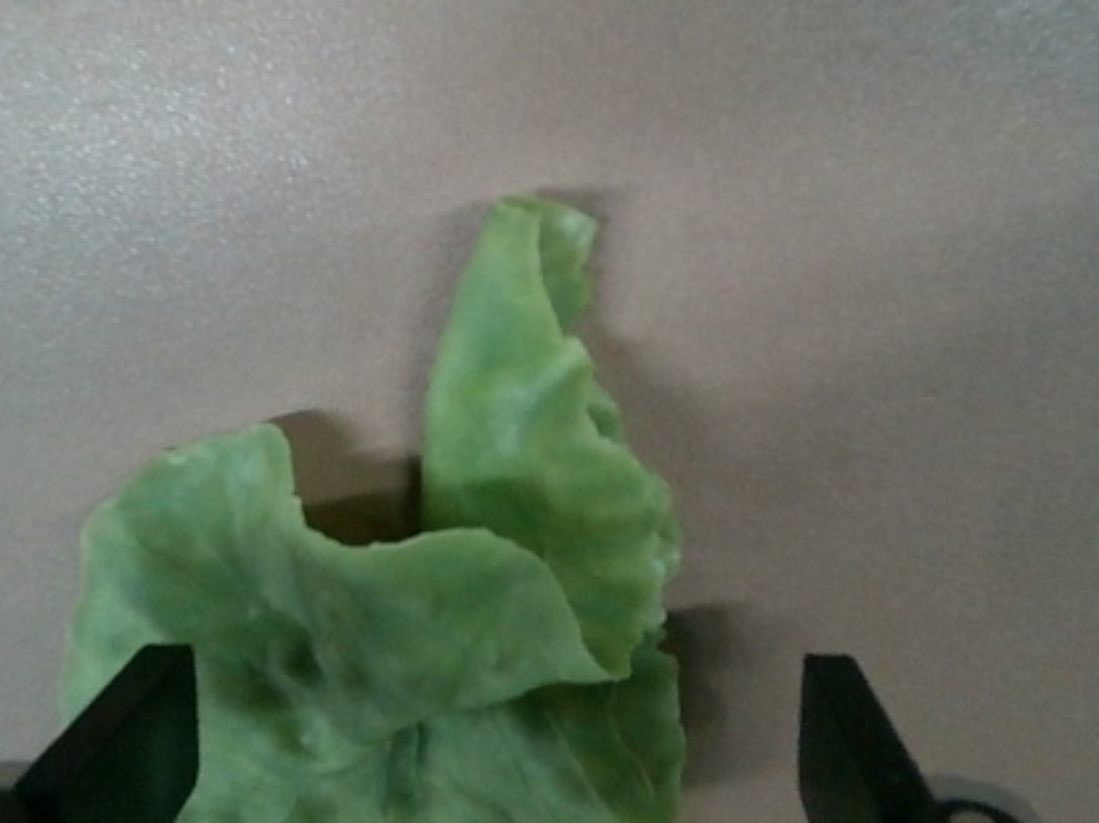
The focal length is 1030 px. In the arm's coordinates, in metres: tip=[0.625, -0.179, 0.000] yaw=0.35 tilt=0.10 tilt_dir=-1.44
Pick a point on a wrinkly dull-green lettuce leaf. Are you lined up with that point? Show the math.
Wrinkly dull-green lettuce leaf: pixel (440, 707)
Spot straight below the gripper: (500, 703)
Gap right in the picture ≈ -0.008 m
Gap up in the picture ≈ 0.007 m
Picture right, in the arm's axes = (cos(yaw), sin(yaw)) = (cos(0.35), sin(0.35)) = (0.939, 0.343)
Picture up, in the arm's axes = (-sin(yaw), cos(yaw)) = (-0.343, 0.939)
Move = gap right × picture right + gap up × picture up = -0.008 × (0.939, 0.343) + 0.007 × (-0.343, 0.939) = (-0.010, 0.004) m
Goal = tip + move = (0.625, -0.179) + (-0.010, 0.004) = (0.615, -0.175) m
Length of the move = √((-0.010)² + 0.004²) = 0.011 m
Lined up (within 0.02 m)? 0.011 < 0.02, so yes
